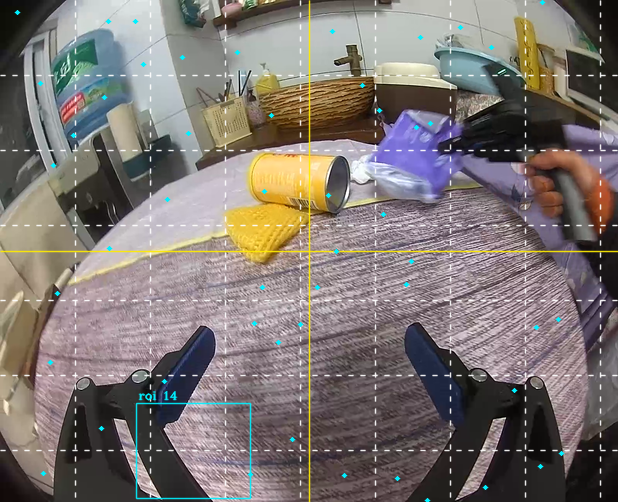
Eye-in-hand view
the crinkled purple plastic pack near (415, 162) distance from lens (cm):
26
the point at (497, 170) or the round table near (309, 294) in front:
round table near (309, 294)
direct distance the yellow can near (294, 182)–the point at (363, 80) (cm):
52
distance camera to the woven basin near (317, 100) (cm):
53
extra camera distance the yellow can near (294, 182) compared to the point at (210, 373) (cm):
10
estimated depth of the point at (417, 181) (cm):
24
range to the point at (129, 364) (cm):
16
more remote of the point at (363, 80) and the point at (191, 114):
point at (191, 114)
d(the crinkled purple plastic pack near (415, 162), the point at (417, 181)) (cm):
5
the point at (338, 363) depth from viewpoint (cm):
15
